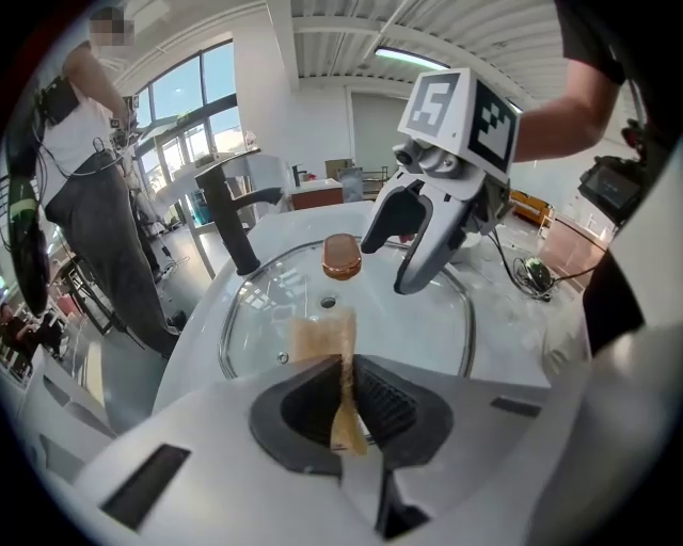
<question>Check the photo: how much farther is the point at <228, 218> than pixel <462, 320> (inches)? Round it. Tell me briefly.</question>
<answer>Around 2 inches deeper.</answer>
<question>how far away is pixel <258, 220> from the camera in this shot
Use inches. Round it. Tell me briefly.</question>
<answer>Roughly 30 inches from the viewpoint.</answer>
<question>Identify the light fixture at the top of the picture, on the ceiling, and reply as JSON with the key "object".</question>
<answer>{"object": "tube light"}</answer>
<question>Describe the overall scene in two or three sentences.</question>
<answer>A gripper holds a tan, cloth-like item over a white table with a round glass lid on it, while a second gripper topped with a black-and-white marker cube reaches in from the right. A person stands on the left and another person's arm is visible on the right. The room is bright, with large windows and a ribbed white ceiling.</answer>
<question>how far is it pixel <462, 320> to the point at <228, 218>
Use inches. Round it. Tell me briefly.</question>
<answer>Roughly 14 inches.</answer>
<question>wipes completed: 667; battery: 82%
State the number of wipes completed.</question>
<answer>667 wipes</answer>
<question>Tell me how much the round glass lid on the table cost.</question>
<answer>I can't tell what the glass lid cost from a photo.</answer>
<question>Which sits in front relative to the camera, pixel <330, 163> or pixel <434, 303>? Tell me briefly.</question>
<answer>Pixel <434, 303> is nearer.</answer>
